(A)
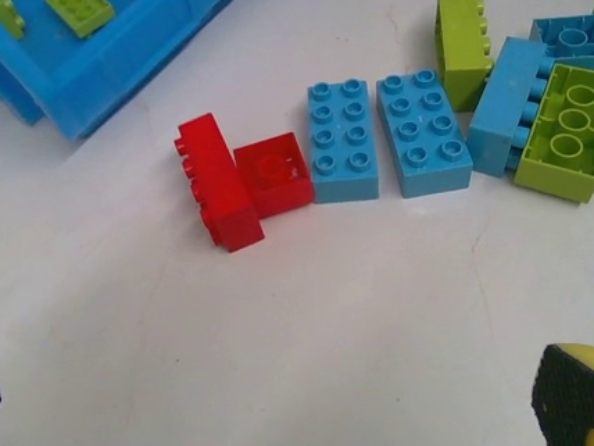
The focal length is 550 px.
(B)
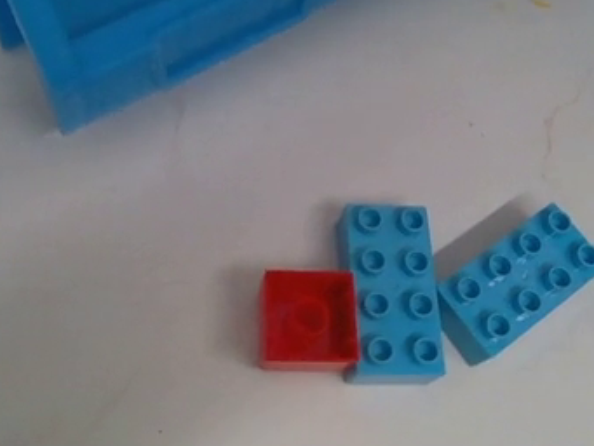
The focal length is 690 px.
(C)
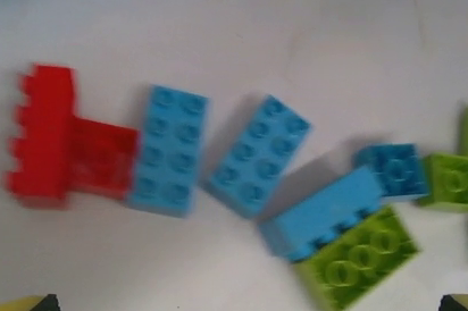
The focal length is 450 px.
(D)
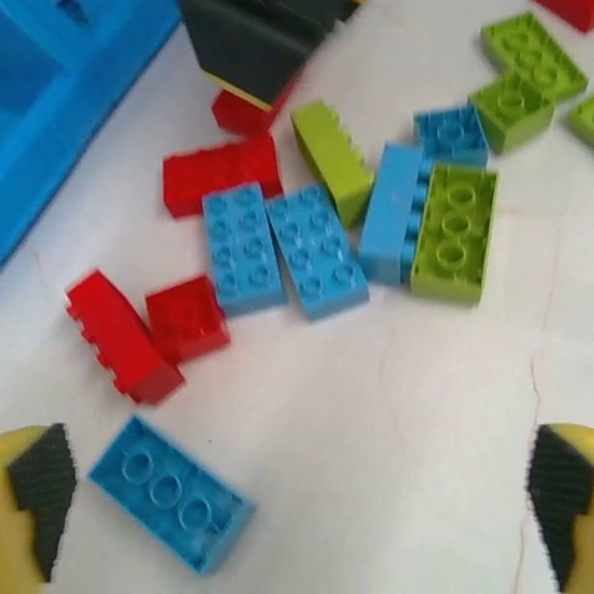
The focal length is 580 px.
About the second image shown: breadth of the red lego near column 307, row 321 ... 33 mm
